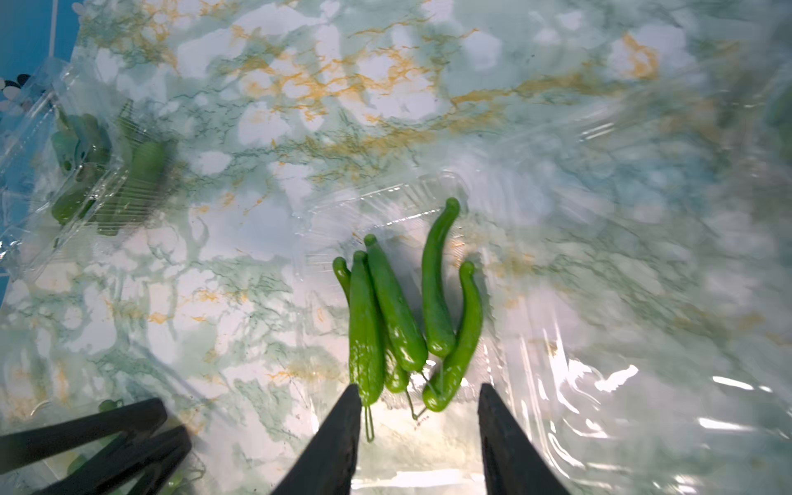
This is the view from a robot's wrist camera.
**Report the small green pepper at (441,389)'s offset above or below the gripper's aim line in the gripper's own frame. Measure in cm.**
down: 8.8 cm

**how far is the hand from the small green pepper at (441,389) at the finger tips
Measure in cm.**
11.5 cm

